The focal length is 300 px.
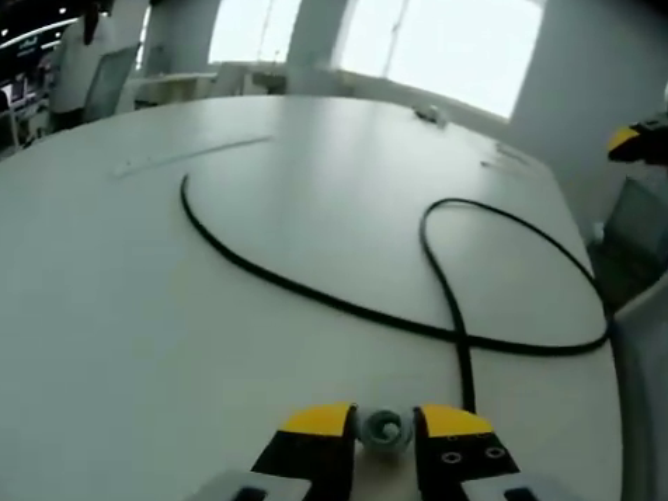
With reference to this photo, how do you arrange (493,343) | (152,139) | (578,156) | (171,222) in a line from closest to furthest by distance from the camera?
(493,343) → (171,222) → (152,139) → (578,156)

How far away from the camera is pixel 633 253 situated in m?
0.831

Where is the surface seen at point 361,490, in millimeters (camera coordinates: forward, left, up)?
(94, -7, -99)

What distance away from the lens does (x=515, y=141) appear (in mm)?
1867

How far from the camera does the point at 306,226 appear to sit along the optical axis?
0.269m

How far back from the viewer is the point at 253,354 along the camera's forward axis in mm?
149

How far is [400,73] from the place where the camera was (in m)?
2.211

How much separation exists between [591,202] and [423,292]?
2418mm

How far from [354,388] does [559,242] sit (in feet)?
1.365

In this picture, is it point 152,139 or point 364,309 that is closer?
point 364,309

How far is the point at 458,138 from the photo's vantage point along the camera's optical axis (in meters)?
1.104

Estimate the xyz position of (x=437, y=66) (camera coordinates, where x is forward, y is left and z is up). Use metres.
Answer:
(2.006, -0.772, 1.537)

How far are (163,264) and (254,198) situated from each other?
0.131 m

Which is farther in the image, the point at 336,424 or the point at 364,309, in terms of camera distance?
the point at 364,309

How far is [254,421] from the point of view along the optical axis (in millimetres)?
117

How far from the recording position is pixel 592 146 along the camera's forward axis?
4.832 ft

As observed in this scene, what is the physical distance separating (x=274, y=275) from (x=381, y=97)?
2.634 meters
